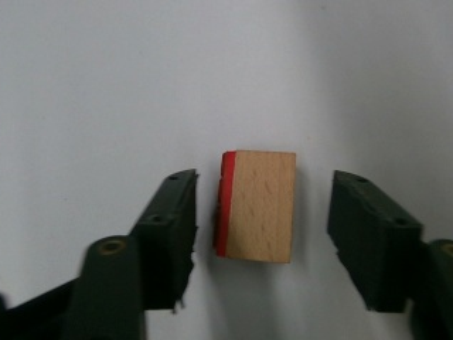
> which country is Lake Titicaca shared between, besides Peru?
Lake Titicaca is shared between Peru and Bolivia.
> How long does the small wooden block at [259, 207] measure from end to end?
1.4 inches
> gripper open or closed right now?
Open
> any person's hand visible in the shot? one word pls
No
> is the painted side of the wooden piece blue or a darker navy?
Neither, the painted side is red.
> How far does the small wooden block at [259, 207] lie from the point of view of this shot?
3.9 inches
